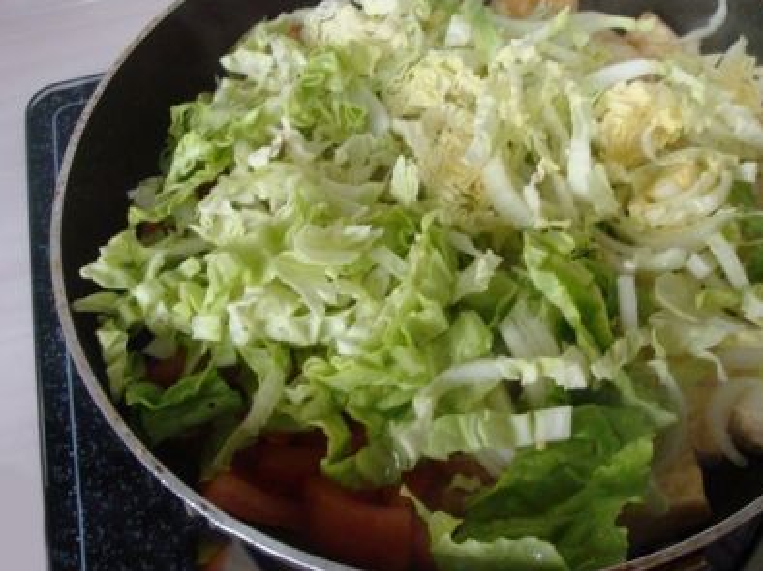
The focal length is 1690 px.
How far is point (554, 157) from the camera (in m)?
0.562
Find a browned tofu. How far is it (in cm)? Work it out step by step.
Position in the image: (678, 504)
Edges: (640, 542), (700, 467)
Span in pixels = sqrt((700 - 640)^2 + (542 - 467)^2) = 96 px
Real span ≈ 3.0 cm
Distance from the camera = focal length * real span / span in pixels = 1690 * 3.0 / 96 = 52.8 cm
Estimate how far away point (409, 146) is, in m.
0.561
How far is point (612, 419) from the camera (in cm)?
51.3
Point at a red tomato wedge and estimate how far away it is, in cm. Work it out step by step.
Position in the image: (357, 527)
Edges: (303, 496), (411, 556)
Span in pixels = sqrt((411 - 303)^2 + (556 - 496)^2) = 124 px
Real span ≈ 3.8 cm
Distance from the camera = focal length * real span / span in pixels = 1690 * 3.8 / 124 = 51.8 cm
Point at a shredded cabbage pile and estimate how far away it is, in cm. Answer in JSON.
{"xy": [463, 258], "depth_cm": 53.8}
